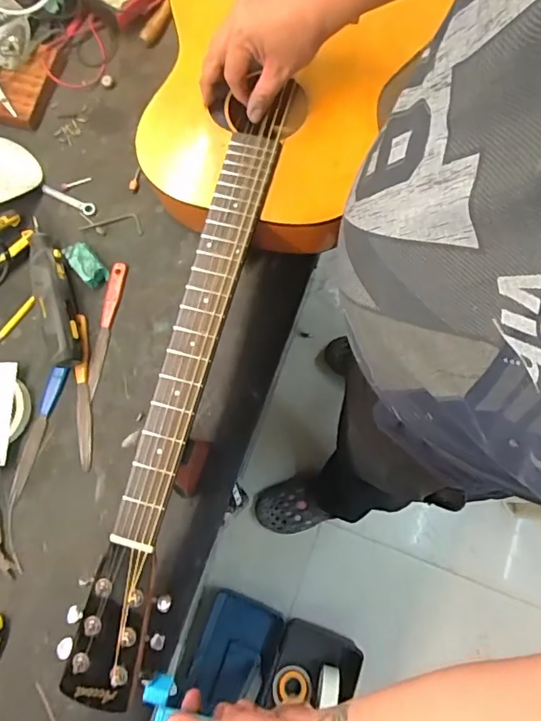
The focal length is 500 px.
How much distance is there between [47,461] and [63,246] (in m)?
0.271

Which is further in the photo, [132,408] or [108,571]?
[132,408]

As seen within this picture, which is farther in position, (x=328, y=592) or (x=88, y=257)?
(x=328, y=592)

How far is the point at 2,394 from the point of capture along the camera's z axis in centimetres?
61.5

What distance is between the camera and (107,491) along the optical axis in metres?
0.605

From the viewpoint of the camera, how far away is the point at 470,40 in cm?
23.5

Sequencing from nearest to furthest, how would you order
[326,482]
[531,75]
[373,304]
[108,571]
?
[531,75] → [373,304] → [108,571] → [326,482]

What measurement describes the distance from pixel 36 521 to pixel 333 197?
1.664 ft

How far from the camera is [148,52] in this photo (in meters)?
0.699

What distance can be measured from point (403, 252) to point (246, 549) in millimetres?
1203

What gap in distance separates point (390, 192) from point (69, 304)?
1.500 feet

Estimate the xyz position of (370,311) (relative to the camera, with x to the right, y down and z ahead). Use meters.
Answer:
(0.068, -0.034, 0.339)

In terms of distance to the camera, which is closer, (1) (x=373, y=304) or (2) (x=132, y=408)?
(1) (x=373, y=304)

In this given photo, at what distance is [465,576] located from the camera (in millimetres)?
1271

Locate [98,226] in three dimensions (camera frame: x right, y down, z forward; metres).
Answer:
(-0.229, -0.179, 0.653)

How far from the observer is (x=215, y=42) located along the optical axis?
505 mm

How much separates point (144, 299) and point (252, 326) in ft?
0.479

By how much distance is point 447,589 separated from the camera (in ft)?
4.187

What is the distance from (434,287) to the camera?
0.279 meters

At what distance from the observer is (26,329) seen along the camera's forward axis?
63.9 cm

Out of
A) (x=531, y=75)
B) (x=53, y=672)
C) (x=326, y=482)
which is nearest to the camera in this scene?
(x=531, y=75)

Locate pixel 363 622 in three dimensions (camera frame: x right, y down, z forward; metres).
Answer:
(0.225, 0.630, 1.264)

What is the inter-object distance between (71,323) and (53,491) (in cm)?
20.1
